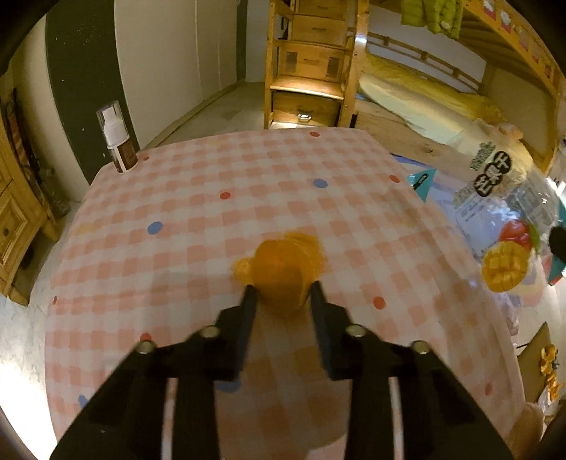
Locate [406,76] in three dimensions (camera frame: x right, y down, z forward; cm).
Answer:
(118.2, -154.3, 138.2)

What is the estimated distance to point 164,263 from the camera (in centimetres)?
14.7

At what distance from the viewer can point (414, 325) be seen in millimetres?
126

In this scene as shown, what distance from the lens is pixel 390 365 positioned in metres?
0.058

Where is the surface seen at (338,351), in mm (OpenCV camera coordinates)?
(20, 41, 70)

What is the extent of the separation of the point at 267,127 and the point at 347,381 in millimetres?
1329

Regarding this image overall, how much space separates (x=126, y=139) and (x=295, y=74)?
138.1cm

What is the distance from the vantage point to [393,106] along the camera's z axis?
0.873m

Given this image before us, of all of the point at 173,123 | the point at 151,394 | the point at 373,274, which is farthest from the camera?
the point at 173,123

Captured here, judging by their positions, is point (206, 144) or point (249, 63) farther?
point (249, 63)

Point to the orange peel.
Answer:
[283,265]

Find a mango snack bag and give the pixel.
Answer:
[502,226]

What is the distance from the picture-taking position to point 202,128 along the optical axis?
121.0 cm

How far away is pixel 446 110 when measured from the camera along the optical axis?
3.452 feet

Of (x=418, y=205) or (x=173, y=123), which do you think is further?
(x=173, y=123)

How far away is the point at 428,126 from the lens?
885mm

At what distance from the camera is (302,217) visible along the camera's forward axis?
18.2cm

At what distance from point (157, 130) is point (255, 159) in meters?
1.202

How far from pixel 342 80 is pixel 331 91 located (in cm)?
20.2
